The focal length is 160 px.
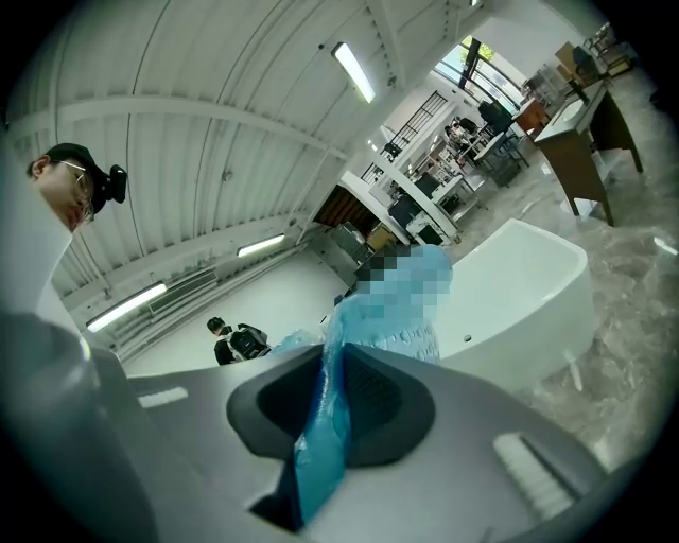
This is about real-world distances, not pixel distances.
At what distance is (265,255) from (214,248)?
6.095 ft

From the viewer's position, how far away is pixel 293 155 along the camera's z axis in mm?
2210

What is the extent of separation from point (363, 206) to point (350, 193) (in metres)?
0.681

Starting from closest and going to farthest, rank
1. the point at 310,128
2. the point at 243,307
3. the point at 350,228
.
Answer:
the point at 310,128 → the point at 243,307 → the point at 350,228

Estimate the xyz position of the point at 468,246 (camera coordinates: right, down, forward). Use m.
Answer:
(2.081, -0.325, 2.110)

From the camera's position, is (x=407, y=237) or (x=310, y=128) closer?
(x=310, y=128)

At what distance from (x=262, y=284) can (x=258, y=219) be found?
184.7cm

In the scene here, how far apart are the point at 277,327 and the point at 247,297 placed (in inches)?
39.36

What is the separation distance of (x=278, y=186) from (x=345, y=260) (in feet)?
12.688

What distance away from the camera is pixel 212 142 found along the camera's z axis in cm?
110.6

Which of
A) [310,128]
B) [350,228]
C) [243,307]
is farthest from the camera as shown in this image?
[350,228]

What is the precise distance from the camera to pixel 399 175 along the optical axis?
2956mm

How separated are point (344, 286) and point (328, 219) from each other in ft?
8.263

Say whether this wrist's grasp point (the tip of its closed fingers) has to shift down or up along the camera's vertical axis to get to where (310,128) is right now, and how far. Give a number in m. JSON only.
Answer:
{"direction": "up", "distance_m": 2.144}

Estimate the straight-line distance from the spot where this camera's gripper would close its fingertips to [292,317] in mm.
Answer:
4164

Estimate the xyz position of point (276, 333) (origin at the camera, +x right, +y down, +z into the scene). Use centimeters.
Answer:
(-136.4, 152.1, 341.8)

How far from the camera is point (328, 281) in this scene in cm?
556.3

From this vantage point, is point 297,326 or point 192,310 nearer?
point 192,310

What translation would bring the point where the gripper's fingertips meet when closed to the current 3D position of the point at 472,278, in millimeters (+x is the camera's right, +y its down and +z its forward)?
(991, 28, 850)

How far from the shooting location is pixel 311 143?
204.6 centimetres

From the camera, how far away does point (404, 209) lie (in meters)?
3.389

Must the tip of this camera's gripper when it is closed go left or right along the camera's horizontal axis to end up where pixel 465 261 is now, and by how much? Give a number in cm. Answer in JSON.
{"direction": "right", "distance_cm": 96.1}

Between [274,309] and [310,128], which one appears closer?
[310,128]

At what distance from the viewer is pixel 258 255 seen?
3.955 m

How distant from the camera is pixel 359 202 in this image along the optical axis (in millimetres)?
4717

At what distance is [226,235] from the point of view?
2197 mm

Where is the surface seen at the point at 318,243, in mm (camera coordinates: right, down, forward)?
(-658, -914, 6099)
